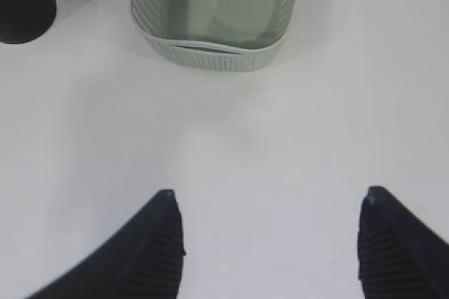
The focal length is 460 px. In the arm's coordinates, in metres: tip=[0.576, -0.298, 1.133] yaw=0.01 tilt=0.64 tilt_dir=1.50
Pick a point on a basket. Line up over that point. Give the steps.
Basket: pixel (205, 19)
Where the gripper would land: (243, 202)
Error right in the image ≈ -0.042 m
Error up in the image ≈ 0.202 m
Image right, in the arm's axes = (cos(yaw), sin(yaw)) = (cos(0.01), sin(0.01)) = (1.000, 0.010)
Image up, in the arm's axes = (-sin(yaw), cos(yaw)) = (-0.010, 1.000)
Move = error right × image right + error up × image up = -0.042 × (1.000, 0.010) + 0.202 × (-0.010, 1.000) = (-0.044, 0.202) m
New position = tip + move = (0.576, -0.298) + (-0.044, 0.202) = (0.532, -0.096) m
Distance to move = √((-0.044)² + 0.202²) = 0.207 m
Lined up already (within 0.02 m)? 0.207 ≥ 0.02, so no
